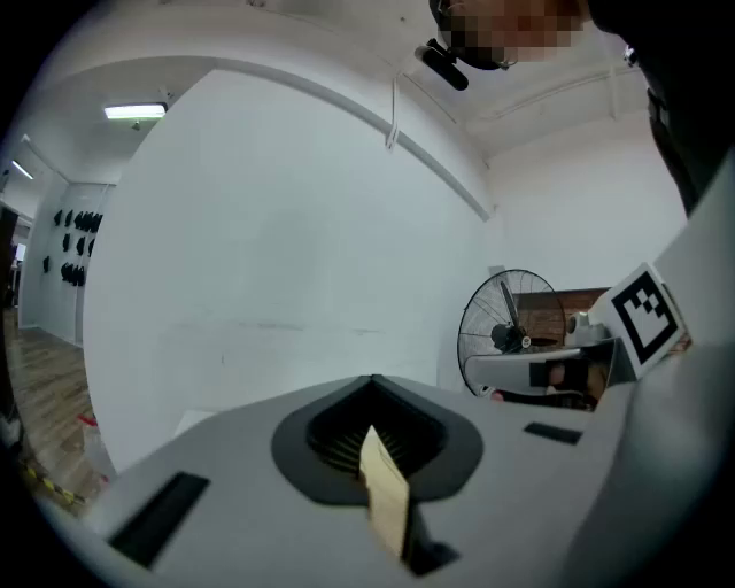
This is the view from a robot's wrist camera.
which one closer to camera, pixel <295, 279> or pixel <407, 221>? Answer in a sentence. Looking at pixel <295, 279> and pixel <407, 221>, the camera sits closer to pixel <295, 279>.
farther from camera: pixel <446, 286> or pixel <215, 249>? Answer in a sentence. Of the pair pixel <446, 286> and pixel <215, 249>, the one farther out is pixel <446, 286>.
depth check: pixel <362, 314> vs pixel <496, 265>, which is farther
Answer in a sentence. Looking at pixel <362, 314> and pixel <496, 265>, the one further back is pixel <496, 265>.
distance from camera to pixel <430, 139>? Answer in centimeters. Answer in a sentence. In camera coordinates, pixel <430, 139> has a depth of 101.8 centimetres.
